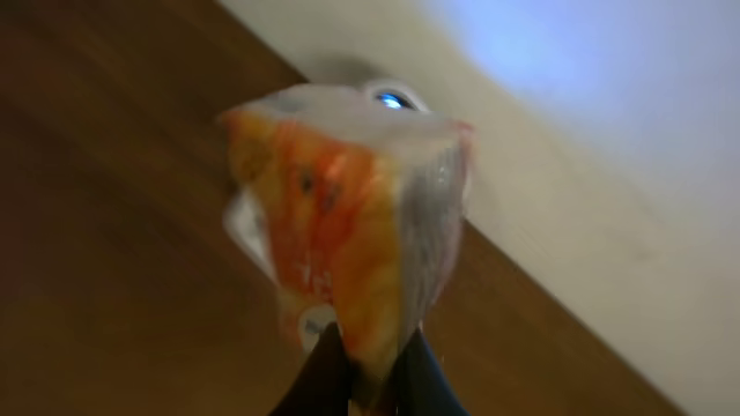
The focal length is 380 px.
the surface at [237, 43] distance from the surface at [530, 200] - 0.252 meters
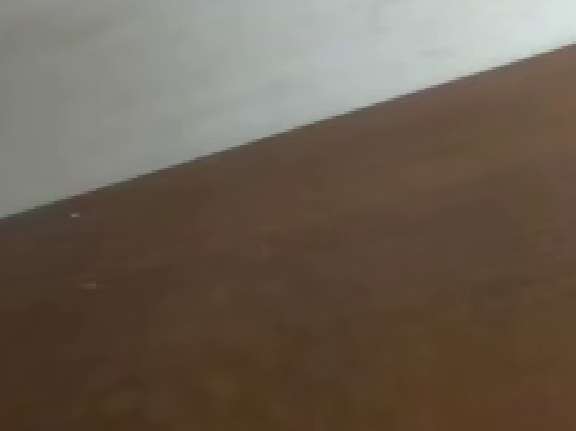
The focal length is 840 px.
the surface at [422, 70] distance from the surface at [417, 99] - 0.026 meters
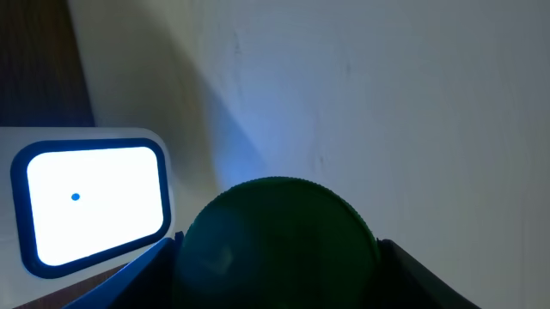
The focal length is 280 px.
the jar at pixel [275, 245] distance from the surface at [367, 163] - 0.152 meters
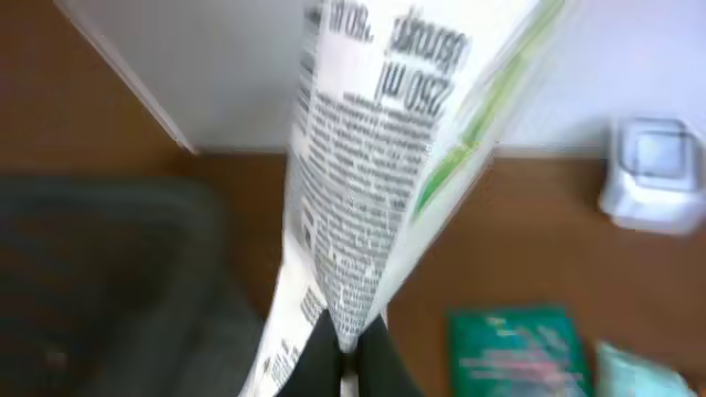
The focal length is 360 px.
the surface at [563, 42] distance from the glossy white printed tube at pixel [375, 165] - 0.489 meters
